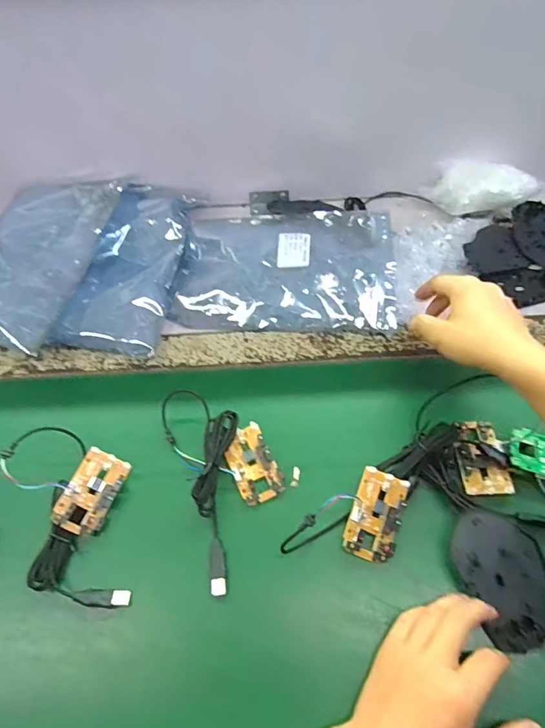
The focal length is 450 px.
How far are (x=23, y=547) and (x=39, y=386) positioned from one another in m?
0.18

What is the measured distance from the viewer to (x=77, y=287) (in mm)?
558

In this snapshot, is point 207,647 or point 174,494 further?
point 174,494

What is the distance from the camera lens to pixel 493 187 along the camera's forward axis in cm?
60.7

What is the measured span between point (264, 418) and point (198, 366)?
0.10 metres

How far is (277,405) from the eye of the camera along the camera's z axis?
1.694 ft

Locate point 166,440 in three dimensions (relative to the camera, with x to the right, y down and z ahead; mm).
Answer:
(-113, 82, 486)

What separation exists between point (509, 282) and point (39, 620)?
64.8cm

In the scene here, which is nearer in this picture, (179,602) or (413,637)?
(413,637)

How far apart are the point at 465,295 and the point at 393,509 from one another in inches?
8.14

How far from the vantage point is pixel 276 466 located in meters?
0.47

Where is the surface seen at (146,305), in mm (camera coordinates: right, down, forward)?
(-154, -71, 554)

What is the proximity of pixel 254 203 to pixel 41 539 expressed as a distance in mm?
518

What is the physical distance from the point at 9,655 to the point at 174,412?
10.11 inches

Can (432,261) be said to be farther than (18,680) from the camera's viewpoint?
Yes

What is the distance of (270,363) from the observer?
0.54m

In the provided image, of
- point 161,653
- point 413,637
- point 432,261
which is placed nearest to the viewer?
point 413,637

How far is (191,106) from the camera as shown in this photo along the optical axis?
81.3 centimetres

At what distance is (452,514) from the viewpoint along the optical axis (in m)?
0.43

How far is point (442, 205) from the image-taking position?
0.66 metres

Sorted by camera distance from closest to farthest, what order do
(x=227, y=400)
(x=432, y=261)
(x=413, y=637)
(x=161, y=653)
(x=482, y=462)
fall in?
(x=413, y=637) < (x=161, y=653) < (x=482, y=462) < (x=227, y=400) < (x=432, y=261)

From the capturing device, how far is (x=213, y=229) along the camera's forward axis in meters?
0.64

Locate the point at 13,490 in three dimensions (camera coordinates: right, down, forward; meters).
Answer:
(-0.268, 0.131, 0.470)
